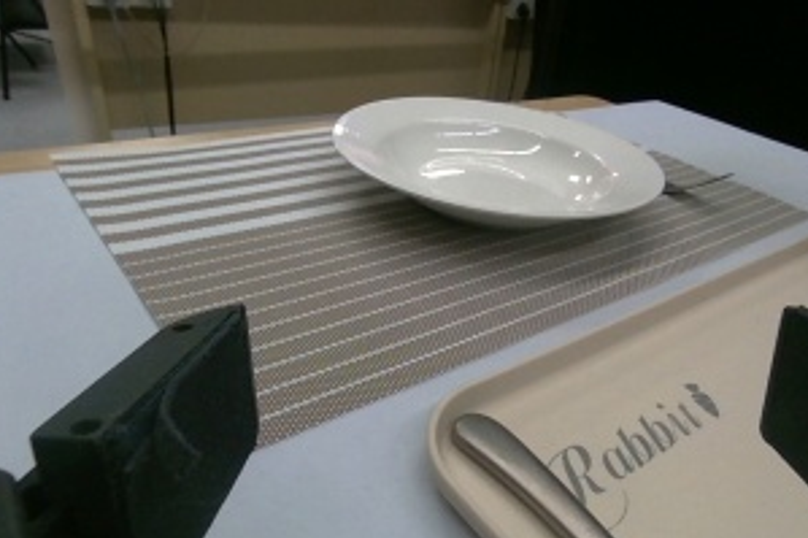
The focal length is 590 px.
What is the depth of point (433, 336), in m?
0.26
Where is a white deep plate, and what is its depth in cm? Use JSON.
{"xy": [506, 166], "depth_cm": 43.3}
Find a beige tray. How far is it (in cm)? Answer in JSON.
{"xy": [733, 533], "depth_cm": 18.9}
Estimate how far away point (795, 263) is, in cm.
36.2
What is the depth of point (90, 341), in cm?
23.1
